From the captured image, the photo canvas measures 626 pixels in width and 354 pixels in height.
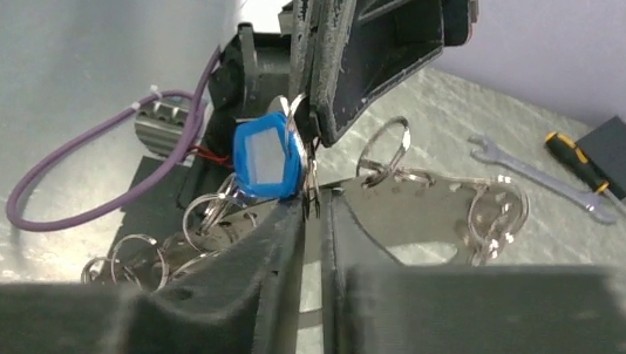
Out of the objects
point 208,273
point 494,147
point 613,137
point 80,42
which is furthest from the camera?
point 613,137

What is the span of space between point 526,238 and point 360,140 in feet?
0.754

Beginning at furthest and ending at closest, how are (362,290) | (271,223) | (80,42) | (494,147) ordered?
(494,147)
(80,42)
(271,223)
(362,290)

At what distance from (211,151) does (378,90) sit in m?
0.379

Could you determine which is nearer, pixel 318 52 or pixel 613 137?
pixel 318 52

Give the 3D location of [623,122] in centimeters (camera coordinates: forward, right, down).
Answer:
(78.8, 49.8, -8.7)

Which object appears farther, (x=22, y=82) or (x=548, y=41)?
(x=548, y=41)

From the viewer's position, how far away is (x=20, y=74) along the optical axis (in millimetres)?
505

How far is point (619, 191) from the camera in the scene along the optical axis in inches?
27.03

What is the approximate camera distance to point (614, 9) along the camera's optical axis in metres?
0.672

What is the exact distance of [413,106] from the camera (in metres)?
0.682

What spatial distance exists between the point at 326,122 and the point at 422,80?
2.079 feet

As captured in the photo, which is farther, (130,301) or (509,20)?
(509,20)

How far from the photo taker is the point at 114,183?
0.471 m

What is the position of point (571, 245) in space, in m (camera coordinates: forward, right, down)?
(0.617, 0.318, 0.084)

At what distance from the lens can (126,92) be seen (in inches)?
21.03

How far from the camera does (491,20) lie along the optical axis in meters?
0.707

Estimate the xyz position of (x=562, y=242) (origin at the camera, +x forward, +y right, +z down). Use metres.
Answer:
(0.616, 0.305, 0.079)

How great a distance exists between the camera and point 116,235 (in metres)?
0.441

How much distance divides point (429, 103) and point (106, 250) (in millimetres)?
455

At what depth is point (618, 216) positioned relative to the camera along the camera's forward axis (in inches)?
26.65

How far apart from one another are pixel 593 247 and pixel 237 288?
66.4cm

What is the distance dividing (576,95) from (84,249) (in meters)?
0.735
